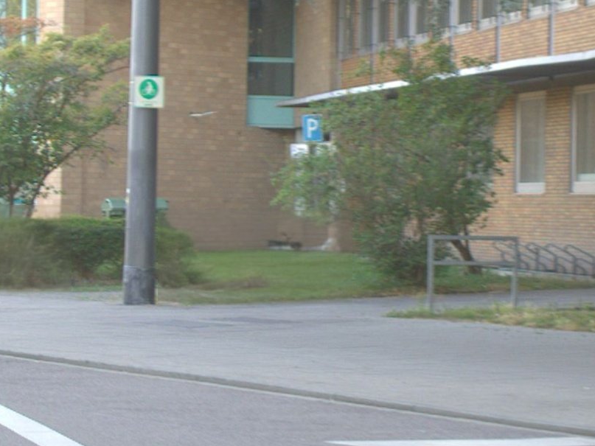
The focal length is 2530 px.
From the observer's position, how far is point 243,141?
201 ft

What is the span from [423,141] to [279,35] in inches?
1283

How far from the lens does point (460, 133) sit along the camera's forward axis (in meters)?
36.6

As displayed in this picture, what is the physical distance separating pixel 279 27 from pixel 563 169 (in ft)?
76.7

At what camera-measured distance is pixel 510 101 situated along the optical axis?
38379 millimetres

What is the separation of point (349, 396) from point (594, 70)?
79.5 ft

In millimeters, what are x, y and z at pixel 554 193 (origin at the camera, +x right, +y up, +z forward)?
(4562, 523, 45263)

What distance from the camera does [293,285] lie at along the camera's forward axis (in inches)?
1375

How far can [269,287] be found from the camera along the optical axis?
113 feet

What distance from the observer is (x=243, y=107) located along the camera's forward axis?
61.1 meters

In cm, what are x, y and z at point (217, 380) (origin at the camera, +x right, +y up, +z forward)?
(-64, -126, 2040)

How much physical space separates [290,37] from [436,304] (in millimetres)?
37795

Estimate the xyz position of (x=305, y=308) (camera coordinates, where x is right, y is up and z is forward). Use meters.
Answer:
(0.10, -1.05, 31.29)

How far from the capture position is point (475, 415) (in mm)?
17920

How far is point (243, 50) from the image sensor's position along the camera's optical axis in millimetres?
61162

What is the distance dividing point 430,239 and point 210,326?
9104 millimetres

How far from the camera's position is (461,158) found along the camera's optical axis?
36.6 m

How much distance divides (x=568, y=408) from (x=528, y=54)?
28471 millimetres
